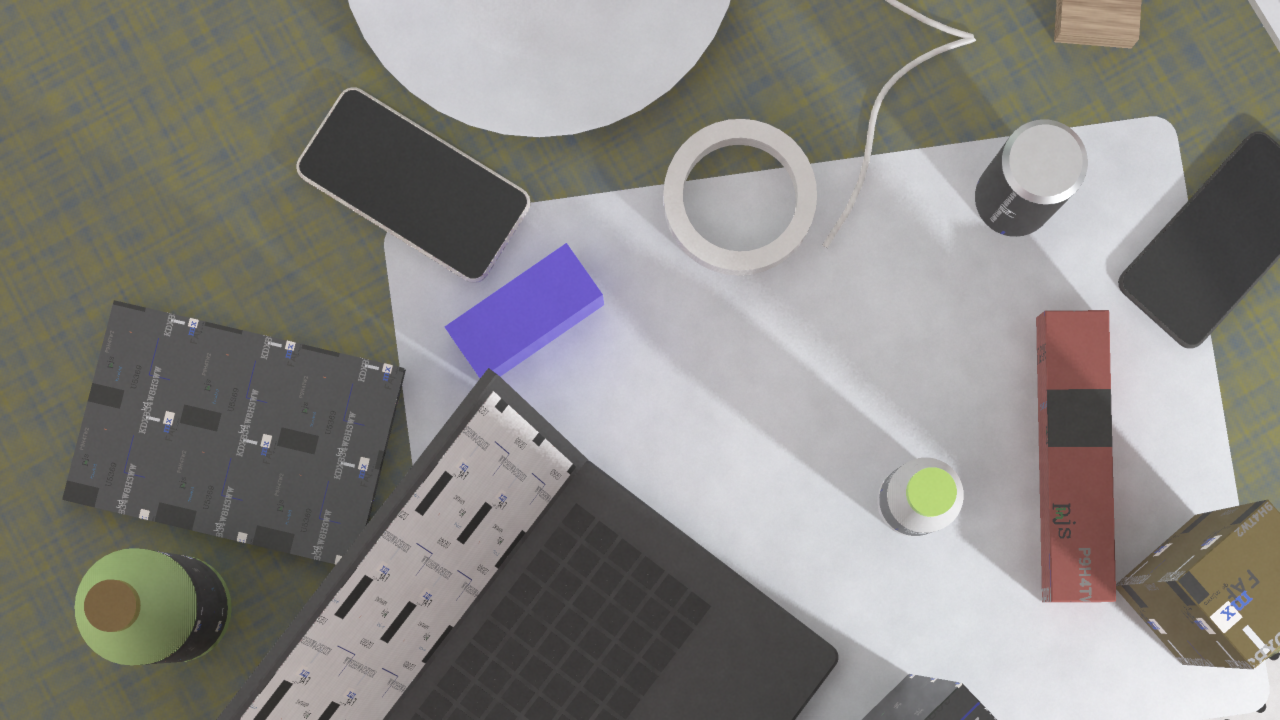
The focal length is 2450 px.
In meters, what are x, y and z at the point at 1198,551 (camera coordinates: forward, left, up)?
(1.454, -0.331, -0.114)

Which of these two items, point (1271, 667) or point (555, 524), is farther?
point (1271, 667)

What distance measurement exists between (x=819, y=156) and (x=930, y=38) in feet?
0.36

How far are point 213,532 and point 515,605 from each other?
20.4 centimetres

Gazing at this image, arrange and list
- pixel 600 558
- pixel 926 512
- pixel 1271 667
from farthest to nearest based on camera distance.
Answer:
1. pixel 1271 667
2. pixel 600 558
3. pixel 926 512

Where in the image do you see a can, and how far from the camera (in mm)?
[1031, 177], 1504 mm

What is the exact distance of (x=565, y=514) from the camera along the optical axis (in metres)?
1.60

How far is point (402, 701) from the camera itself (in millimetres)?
1592

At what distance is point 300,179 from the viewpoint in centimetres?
164.2

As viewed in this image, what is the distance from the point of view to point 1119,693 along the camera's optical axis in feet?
5.26

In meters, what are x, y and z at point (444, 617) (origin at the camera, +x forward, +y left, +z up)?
(1.568, 0.125, -0.165)

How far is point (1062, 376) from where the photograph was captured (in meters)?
1.59

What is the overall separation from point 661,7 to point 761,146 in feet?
0.38

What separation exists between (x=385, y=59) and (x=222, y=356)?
224 mm

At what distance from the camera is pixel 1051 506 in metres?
1.58

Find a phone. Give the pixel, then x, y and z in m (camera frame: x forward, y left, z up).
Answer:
[413,185], at (1.633, 0.151, 0.116)

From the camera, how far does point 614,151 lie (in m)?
1.64

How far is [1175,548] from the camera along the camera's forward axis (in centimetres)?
154.2
